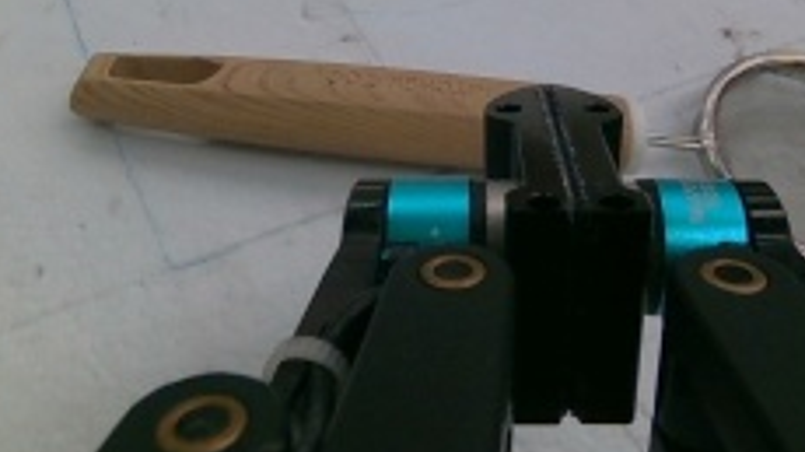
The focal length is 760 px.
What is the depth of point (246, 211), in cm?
16.0
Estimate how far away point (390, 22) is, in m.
0.207
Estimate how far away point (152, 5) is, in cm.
19.4
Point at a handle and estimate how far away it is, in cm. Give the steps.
Location: (299, 106)
Opposite edges: (293, 148), (302, 61)
Apparent size = √((302 − 293)² + (148 − 61)²) = 87 px
True size ≈ 1.9 cm
Distance from the camera = focal length × true size / apparent size = 760 × 1.9 / 87 = 16.6 cm
